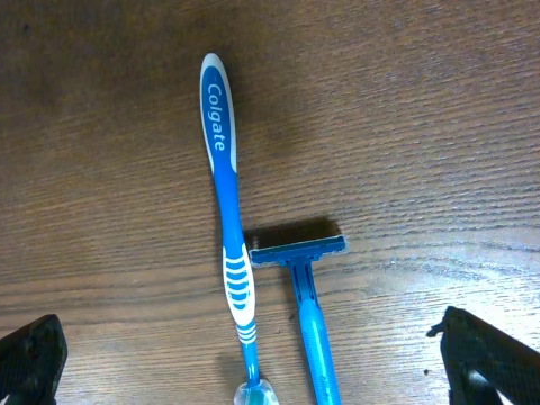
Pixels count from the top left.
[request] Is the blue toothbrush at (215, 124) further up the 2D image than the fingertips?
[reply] Yes.
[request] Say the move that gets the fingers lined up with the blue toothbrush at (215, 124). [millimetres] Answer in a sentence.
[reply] Lining up the fingers on the blue toothbrush at (215, 124) means moving them 10 mm to the left and 38 mm up.
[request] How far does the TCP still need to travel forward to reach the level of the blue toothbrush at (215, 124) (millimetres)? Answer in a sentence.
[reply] Counting only the direction the gripper points, the blue toothbrush at (215, 124) is ahead of the jaw tips by 74 mm.
